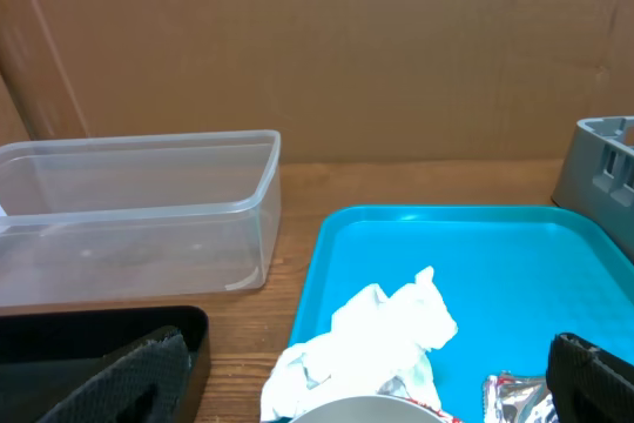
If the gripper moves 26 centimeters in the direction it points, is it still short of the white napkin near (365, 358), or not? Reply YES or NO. NO
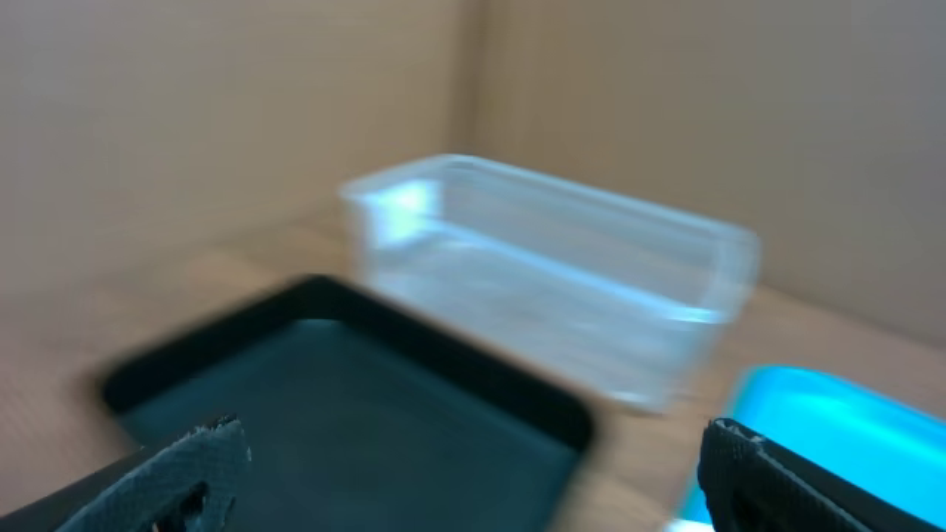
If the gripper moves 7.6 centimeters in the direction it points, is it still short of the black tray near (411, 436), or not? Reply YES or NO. YES
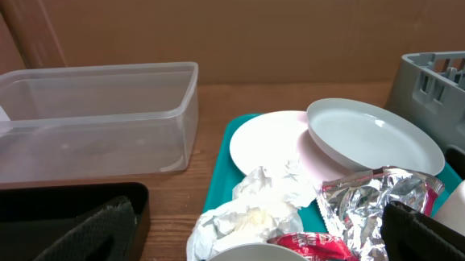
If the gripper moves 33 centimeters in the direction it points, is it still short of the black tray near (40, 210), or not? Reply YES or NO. NO
